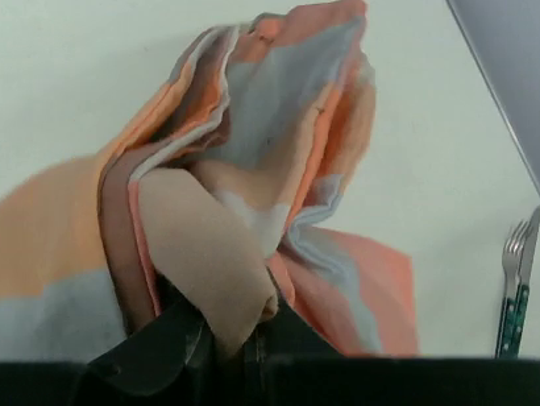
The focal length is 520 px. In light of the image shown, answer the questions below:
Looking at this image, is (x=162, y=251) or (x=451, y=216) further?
(x=451, y=216)

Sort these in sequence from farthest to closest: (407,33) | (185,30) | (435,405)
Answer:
(407,33) > (185,30) > (435,405)

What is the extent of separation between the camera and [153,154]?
144 mm

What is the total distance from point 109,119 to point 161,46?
98 millimetres

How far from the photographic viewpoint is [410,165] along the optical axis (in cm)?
61.3

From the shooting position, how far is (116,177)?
13.7 centimetres

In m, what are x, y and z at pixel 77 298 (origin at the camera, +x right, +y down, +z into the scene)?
(-0.050, 0.025, 0.132)

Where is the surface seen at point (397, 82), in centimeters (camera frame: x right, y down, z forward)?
(15.6, -14.8, 63.8)

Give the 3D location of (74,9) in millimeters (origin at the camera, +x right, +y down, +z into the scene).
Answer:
(-189, -186, 494)

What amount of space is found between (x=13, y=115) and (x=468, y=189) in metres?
0.513

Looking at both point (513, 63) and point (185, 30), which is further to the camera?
point (513, 63)

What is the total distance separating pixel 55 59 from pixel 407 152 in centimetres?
39.6

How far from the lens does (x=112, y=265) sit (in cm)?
12.9

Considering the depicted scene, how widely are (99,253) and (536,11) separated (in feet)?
2.365

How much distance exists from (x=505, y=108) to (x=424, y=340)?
38.3cm

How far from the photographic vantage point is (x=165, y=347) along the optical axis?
8.3 cm

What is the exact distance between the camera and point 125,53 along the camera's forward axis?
1.650ft

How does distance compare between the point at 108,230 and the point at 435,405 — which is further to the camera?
the point at 108,230

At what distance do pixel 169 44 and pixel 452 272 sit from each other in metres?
0.403

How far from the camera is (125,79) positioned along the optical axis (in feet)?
1.626

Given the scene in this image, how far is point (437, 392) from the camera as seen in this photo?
0.109 feet

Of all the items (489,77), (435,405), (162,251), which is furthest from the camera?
(489,77)

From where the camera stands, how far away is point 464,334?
0.583 meters
